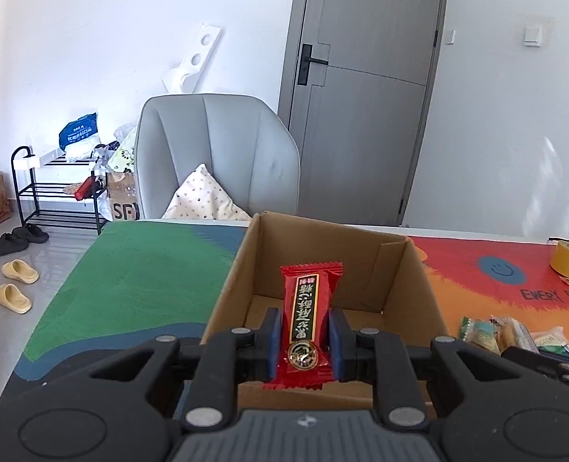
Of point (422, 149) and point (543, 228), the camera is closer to point (543, 228).
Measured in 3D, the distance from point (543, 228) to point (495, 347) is 0.95 m.
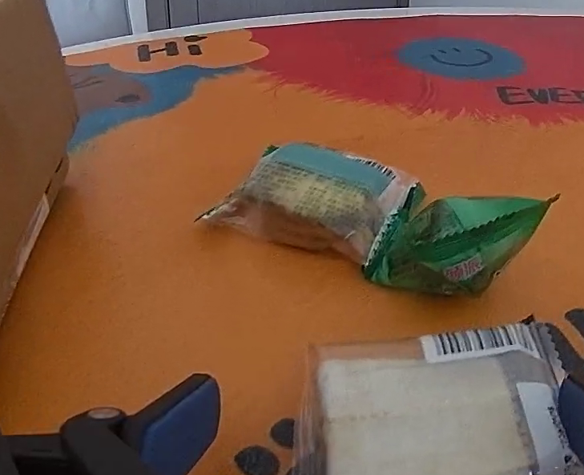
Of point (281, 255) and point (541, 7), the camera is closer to point (281, 255).
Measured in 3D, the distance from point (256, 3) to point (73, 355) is 1.83 m.
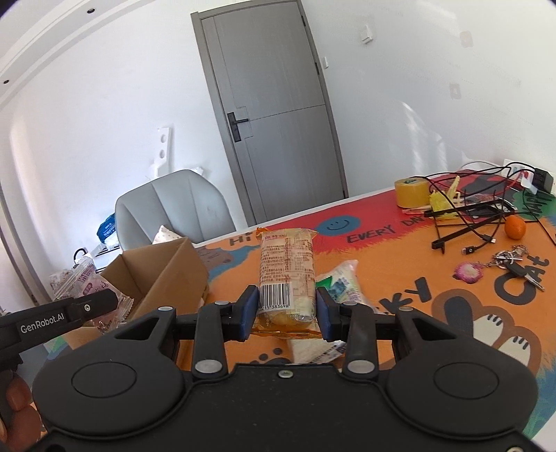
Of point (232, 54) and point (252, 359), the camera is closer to point (252, 359).
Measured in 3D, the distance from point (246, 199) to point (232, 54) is 1.17 m.
